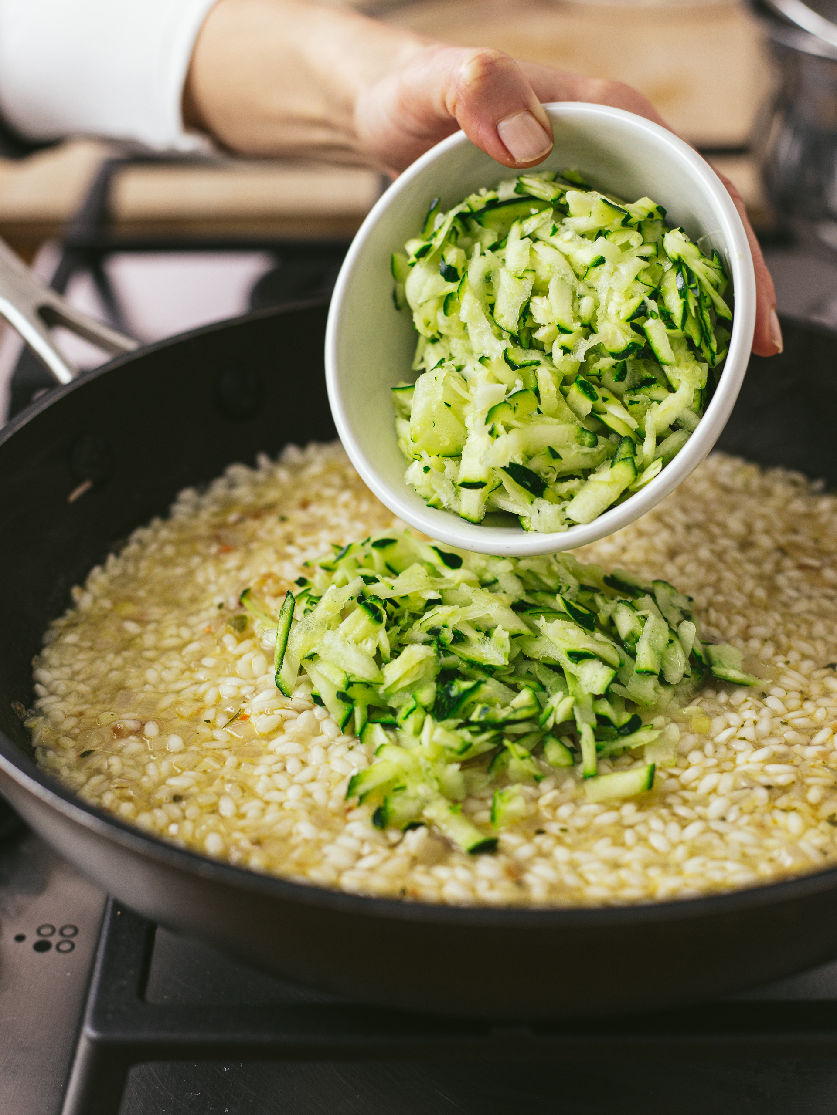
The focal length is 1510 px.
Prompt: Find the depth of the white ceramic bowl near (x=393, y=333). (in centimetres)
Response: 41

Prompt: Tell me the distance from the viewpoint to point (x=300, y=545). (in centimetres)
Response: 45

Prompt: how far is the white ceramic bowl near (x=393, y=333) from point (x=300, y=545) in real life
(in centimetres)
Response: 8

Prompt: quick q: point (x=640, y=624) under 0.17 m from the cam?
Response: no

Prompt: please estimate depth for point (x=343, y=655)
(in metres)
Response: 0.38

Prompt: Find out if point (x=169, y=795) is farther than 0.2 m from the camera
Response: yes

